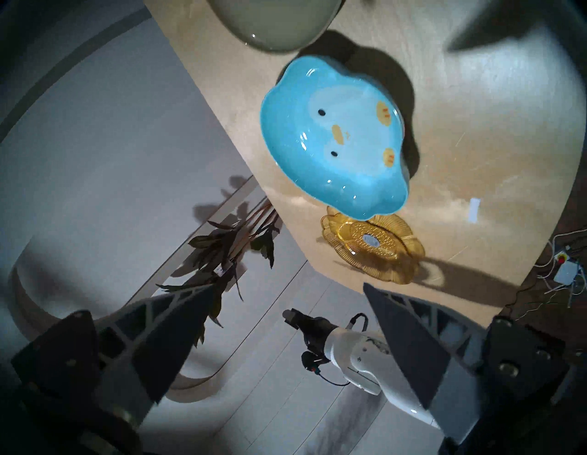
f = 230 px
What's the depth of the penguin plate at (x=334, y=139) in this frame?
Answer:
It's about 13 inches away.
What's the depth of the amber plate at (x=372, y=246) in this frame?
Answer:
It's about 19 inches away.
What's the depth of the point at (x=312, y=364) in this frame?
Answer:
It's about 19 inches away.
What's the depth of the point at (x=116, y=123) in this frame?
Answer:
It's about 41 inches away.
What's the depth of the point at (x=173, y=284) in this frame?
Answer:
It's about 59 inches away.
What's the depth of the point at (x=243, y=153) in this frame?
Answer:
It's about 21 inches away.
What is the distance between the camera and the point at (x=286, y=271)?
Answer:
It's roughly 100 inches from the lens.
